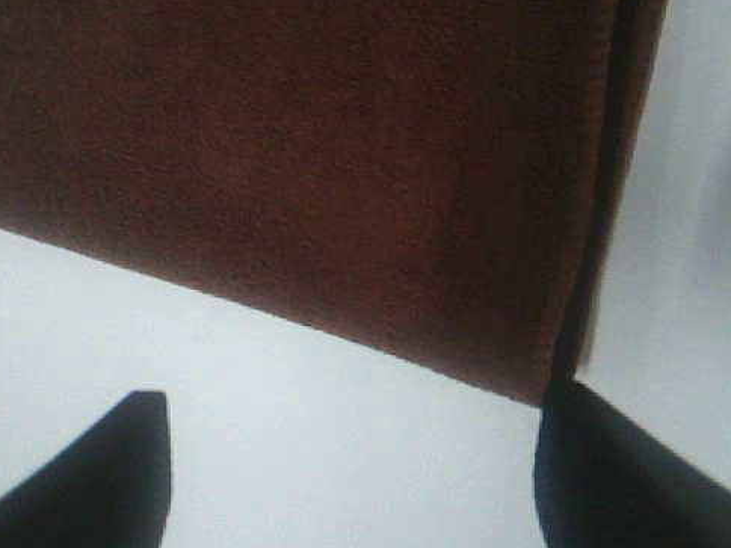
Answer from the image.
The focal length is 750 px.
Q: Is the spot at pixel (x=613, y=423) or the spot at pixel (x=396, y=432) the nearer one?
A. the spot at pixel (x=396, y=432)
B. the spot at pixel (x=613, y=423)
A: B
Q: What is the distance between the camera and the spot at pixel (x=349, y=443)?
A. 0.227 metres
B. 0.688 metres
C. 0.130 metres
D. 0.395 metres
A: A
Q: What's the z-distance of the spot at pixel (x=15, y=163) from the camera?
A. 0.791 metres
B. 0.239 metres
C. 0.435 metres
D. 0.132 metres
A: B
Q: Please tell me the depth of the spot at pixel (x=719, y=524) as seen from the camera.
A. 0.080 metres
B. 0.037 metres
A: A
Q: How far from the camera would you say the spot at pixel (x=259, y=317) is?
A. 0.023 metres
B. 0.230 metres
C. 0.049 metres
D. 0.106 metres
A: B
